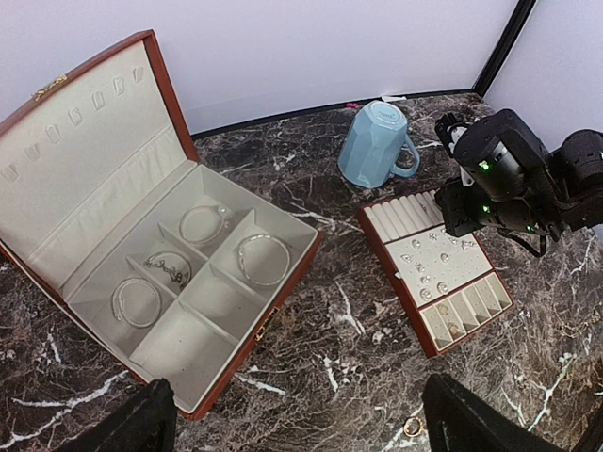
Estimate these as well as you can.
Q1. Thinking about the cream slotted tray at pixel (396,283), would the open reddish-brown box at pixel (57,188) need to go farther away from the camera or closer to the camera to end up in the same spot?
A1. Farther

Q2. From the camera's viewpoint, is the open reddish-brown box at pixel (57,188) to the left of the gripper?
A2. Yes

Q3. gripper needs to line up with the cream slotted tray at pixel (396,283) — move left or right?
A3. Right

